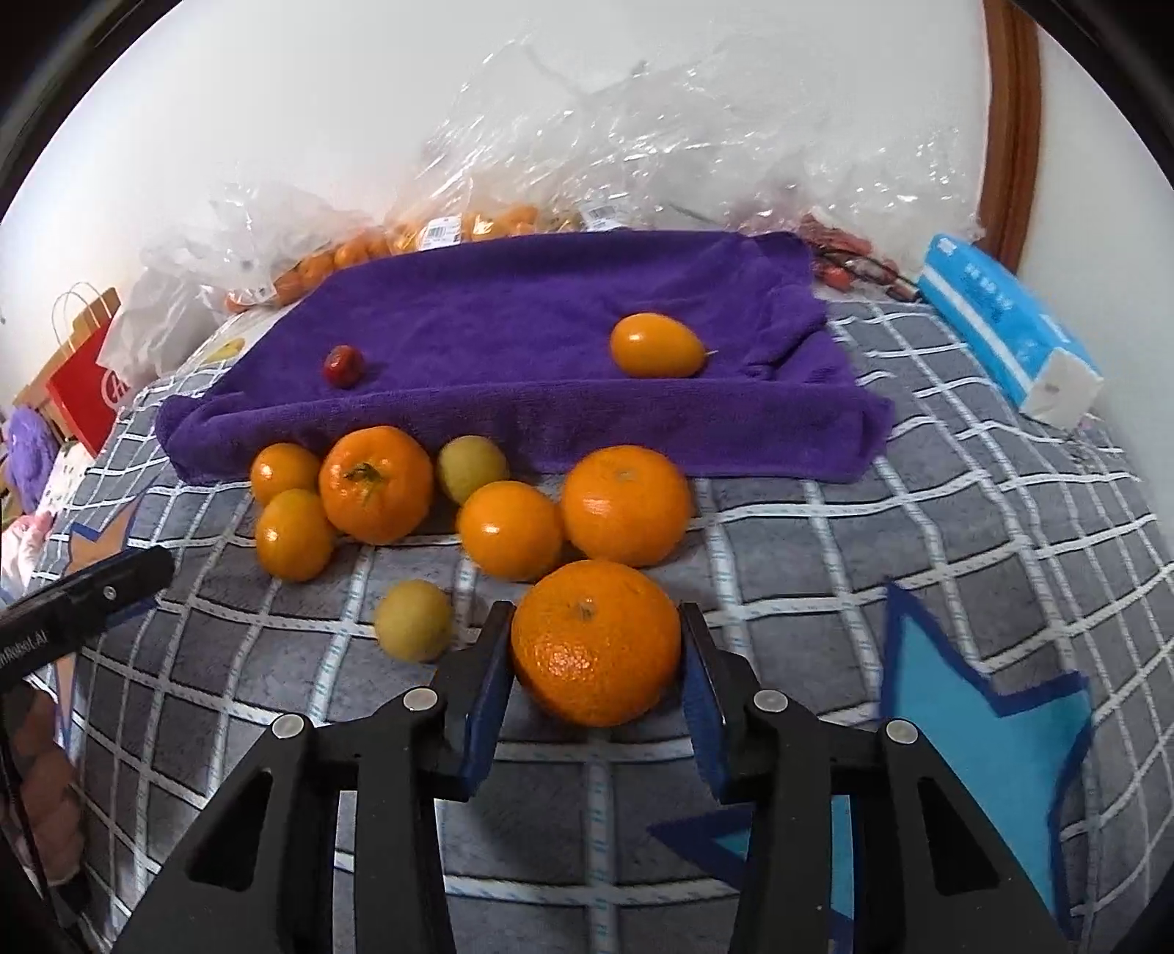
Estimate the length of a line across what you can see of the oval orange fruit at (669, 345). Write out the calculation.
Real span: about 4.2 cm
Edge pixels: (610, 345), (704, 345)
Apparent span = 704 - 610 = 94 px
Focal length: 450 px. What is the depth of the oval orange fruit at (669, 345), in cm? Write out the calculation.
Depth = focal length * real span / apparent span = 450 * 4.2 / 94 = 20.1 cm
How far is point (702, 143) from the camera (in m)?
0.263
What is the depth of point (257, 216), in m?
0.261
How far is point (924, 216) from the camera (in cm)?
29.3
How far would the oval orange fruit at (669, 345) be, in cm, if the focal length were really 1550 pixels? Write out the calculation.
Depth = focal length * real span / apparent span = 1550 * 4.2 / 94 = 69.3 cm
